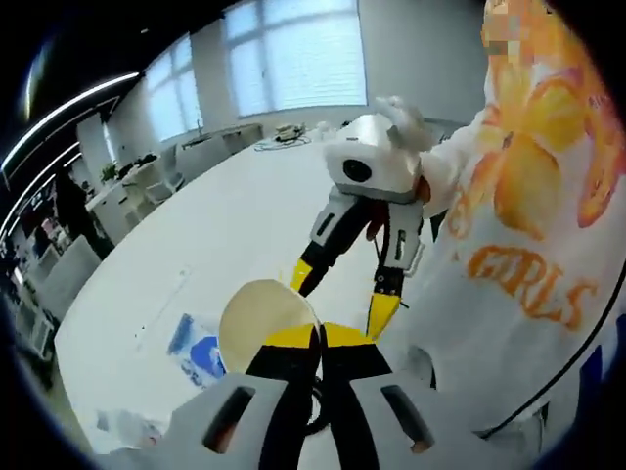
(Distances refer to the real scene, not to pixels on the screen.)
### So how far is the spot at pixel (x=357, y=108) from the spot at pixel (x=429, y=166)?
2.1 meters

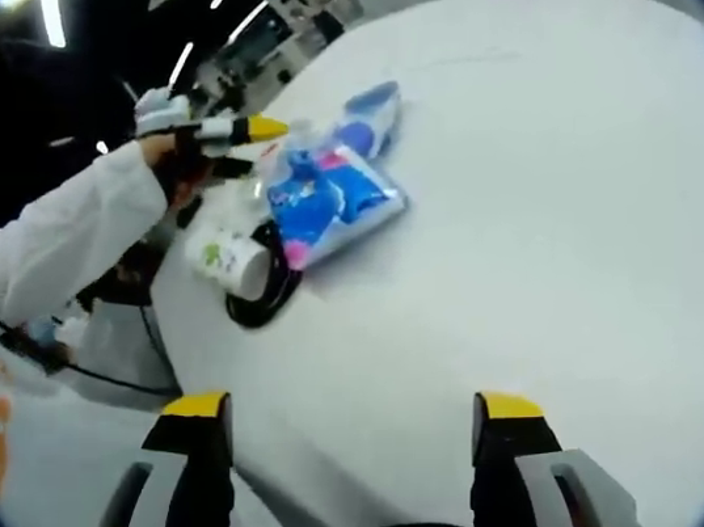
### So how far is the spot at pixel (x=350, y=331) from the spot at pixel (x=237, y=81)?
4.9 meters

